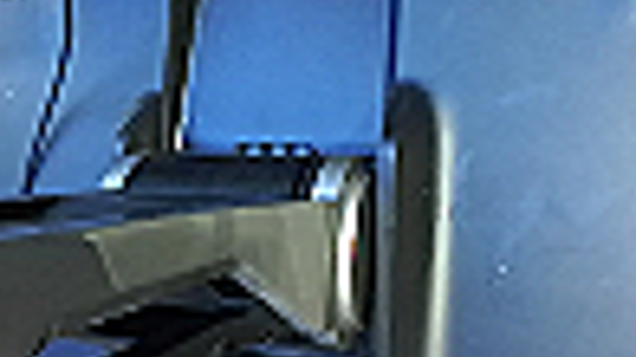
Prompt: In this photo, does the spot at (x=223, y=256) lie less than 20 centimetres from the point the shot was taken from?
Response: no

Prompt: What distance separates the spot at (x=191, y=347) from the camera (centimeters)? Just the number.
Response: 24.0

Prompt: what is distance of the spot at (x=386, y=9) to the camera
[centimeters] Just the number.
Response: 47.1

Prompt: Give the depth of the spot at (x=48, y=314) relative to the camera. [centimeters] Just the number.
Response: 14.9

